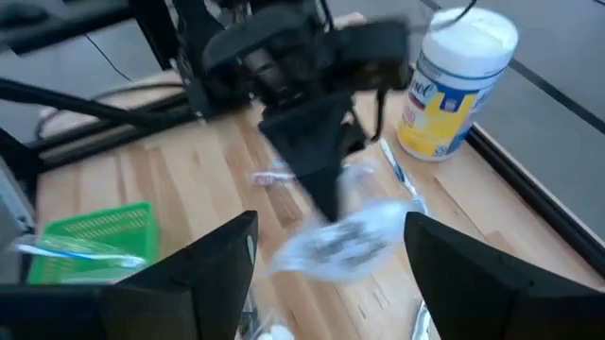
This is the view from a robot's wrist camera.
What's the depth to pixel (77,161) in cm? Just the number.
56.9
Guess how far pixel (486,67) is from the lens. In cm, please. Just the number.
36.2
Give me the range from the camera to pixel (421,172). In cm, please. Just the number.
51.2
